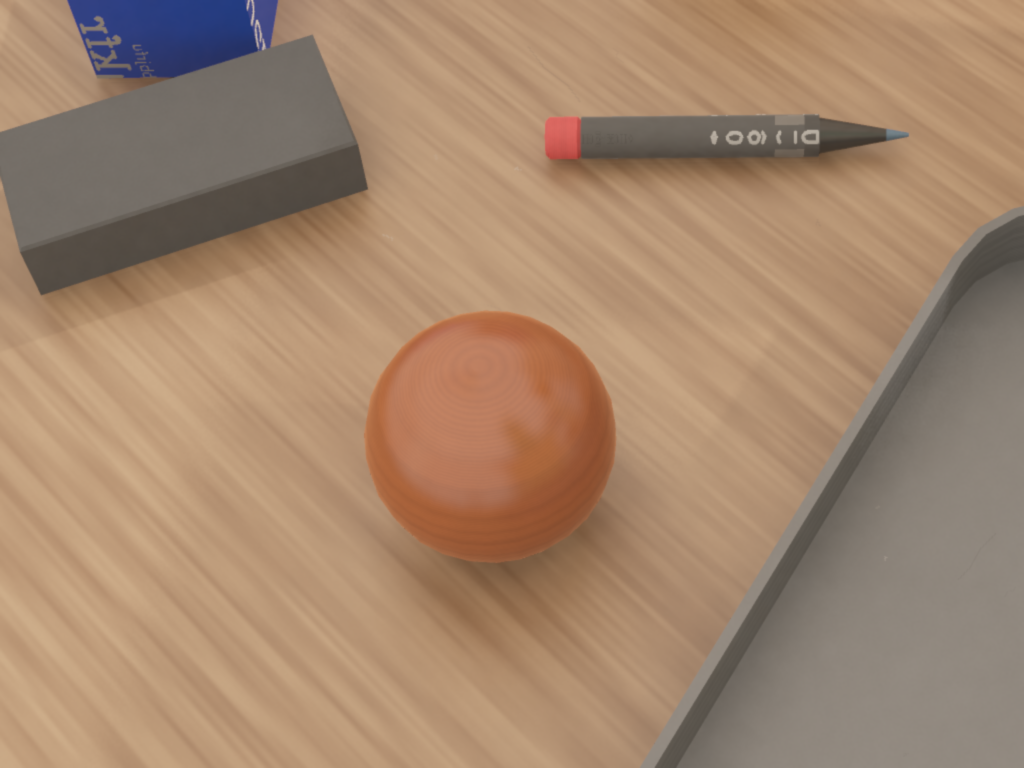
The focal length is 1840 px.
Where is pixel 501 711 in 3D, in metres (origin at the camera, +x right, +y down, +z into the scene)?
(-0.002, 0.073, 0.410)

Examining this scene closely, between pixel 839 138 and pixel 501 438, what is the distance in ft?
0.492

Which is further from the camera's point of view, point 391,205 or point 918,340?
point 391,205

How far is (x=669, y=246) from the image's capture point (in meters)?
0.478

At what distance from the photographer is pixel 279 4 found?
0.538m

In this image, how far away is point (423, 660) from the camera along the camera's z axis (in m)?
0.418

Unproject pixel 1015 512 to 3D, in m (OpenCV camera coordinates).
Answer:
(0.116, 0.030, 0.424)

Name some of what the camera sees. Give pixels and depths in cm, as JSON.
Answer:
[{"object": "marker", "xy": [706, 136], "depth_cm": 48.4}, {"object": "box", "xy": [177, 164], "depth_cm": 48.0}]

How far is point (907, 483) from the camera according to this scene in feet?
1.411

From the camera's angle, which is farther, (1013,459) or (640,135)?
(640,135)

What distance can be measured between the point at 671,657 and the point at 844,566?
4.5 centimetres

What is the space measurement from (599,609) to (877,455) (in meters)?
0.076

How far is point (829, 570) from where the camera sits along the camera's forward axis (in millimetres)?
419

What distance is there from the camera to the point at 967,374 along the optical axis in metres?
0.445

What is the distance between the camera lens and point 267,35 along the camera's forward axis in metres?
0.524

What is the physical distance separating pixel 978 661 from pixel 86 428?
0.222m

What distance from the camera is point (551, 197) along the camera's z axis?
1.607ft

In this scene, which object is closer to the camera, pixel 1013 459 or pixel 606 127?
pixel 1013 459
